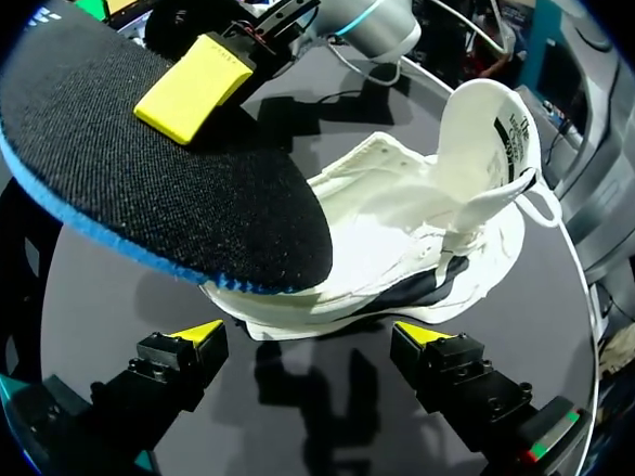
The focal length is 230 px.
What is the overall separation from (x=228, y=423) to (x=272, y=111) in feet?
1.446

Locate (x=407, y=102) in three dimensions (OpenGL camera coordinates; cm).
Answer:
(17.8, 26.9, -37.2)

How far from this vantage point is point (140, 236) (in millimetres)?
34

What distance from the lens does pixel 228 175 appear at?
65mm

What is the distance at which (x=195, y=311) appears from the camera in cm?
19.0

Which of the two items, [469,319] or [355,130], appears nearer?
[469,319]

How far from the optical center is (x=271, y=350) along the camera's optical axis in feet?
0.566

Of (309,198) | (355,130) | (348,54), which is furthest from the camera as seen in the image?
(348,54)

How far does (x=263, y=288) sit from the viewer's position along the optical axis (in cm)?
5.8

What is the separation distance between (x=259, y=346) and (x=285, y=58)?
0.714 feet

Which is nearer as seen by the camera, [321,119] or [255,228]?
[255,228]

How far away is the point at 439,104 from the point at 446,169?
0.401 metres

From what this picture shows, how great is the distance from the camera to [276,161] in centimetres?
9.4

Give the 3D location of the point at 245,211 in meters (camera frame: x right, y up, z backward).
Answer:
(-0.021, 0.008, -0.064)

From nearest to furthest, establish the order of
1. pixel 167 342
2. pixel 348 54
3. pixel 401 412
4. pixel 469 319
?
pixel 167 342, pixel 401 412, pixel 469 319, pixel 348 54

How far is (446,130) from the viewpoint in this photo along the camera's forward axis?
0.310 feet

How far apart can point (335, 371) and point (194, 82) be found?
0.197 m

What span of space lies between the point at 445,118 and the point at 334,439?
22.9 cm

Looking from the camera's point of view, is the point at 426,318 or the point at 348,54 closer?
the point at 426,318

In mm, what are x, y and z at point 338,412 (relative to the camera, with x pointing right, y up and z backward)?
(16, -139, -144)

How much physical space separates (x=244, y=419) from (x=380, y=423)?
0.371 ft

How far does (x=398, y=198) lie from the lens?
147 millimetres

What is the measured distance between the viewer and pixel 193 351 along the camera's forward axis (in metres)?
0.066
